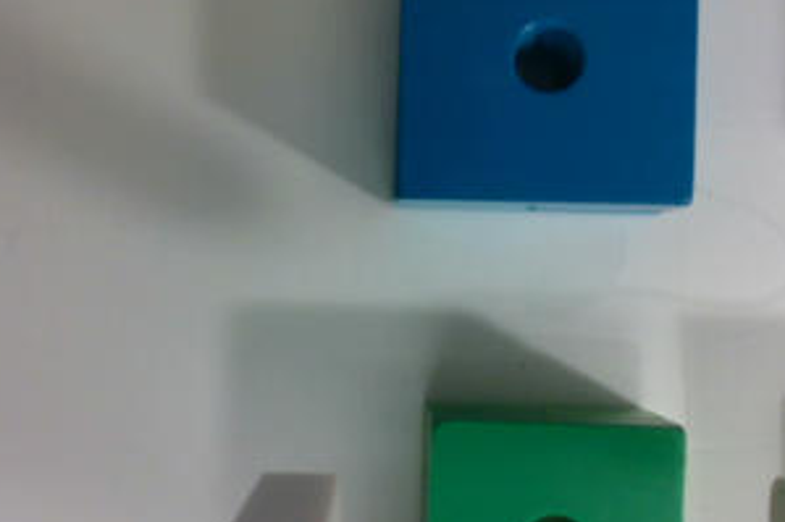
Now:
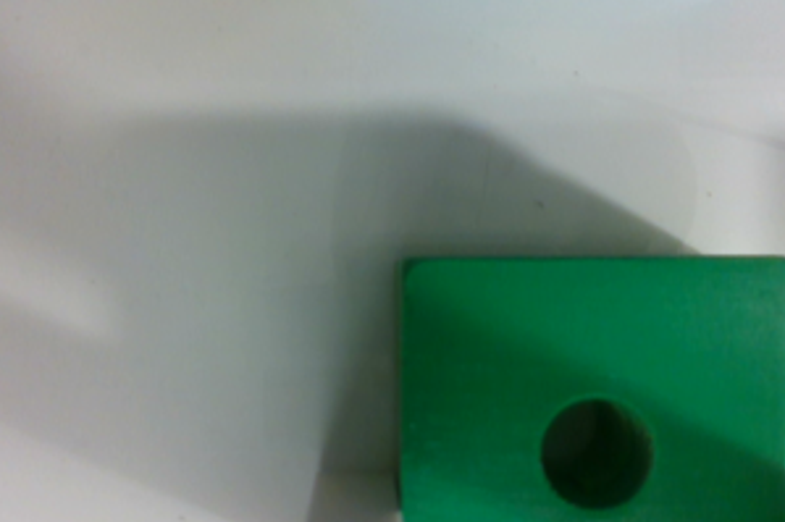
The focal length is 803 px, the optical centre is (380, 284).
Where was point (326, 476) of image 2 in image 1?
out of view
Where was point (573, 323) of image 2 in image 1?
[542, 466]
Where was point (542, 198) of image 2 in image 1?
[527, 361]
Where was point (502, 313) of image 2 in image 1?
[496, 457]
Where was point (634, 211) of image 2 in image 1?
[591, 372]
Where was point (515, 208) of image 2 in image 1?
[509, 368]
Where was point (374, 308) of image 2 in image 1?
[408, 434]
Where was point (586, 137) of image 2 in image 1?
[559, 321]
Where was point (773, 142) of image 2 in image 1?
[689, 328]
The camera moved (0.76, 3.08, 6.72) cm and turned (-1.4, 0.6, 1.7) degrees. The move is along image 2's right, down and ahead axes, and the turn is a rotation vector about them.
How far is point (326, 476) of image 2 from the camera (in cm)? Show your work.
Match in image 1: out of view, so can't triangulate
Depth ~ 15.2 cm
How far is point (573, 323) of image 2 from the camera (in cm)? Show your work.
Match in image 1: (542, 466)
Lens distortion: small
Without the rotation = (542, 466) rotated by (1.4, -0.6, -1.7) degrees = (537, 440)
Parallax in y = 440 - 323 = 117 px
Pixels from centre = 440 - 284 = 156 px
Depth = (focal length * move down - pixels from centre * move ahead) / parallax = (803 * 3.08 - 156 * 6.72) / 117 = (2473.24 - 1048.32) / 117 = 1424.92 / 117 = 12.2 cm
